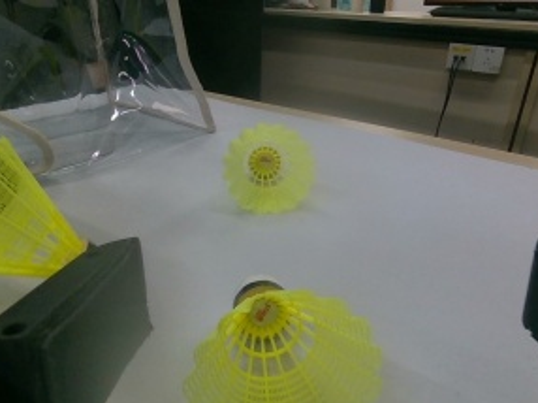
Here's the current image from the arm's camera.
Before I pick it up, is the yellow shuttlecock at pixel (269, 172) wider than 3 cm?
Yes

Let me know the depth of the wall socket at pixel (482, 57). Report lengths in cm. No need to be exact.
127 cm

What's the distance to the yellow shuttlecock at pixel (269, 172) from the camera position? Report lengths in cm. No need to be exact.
30 cm

